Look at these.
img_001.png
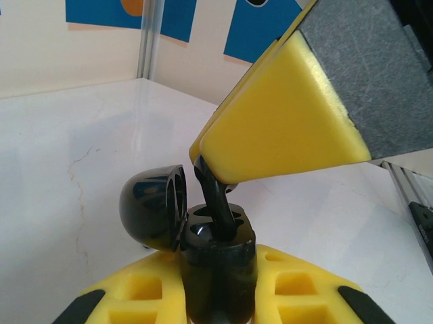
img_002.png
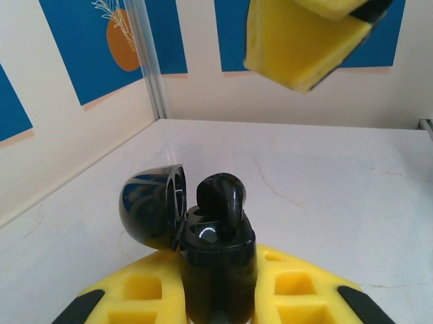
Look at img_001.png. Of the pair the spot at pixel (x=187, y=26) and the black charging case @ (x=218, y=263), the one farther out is the spot at pixel (x=187, y=26).
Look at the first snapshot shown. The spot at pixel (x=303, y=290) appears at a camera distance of 7 cm.
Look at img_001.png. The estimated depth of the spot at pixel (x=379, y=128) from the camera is 6 cm.
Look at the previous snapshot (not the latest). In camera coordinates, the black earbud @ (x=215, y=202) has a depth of 8 cm.
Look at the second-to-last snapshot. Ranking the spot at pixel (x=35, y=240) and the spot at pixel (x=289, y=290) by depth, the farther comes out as the spot at pixel (x=35, y=240).
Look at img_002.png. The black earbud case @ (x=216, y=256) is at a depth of 6 cm.
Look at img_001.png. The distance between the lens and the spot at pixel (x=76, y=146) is 39 cm.
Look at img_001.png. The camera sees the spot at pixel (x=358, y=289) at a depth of 6 cm.
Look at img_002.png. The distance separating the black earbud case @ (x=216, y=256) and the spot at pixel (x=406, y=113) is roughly 74 cm.
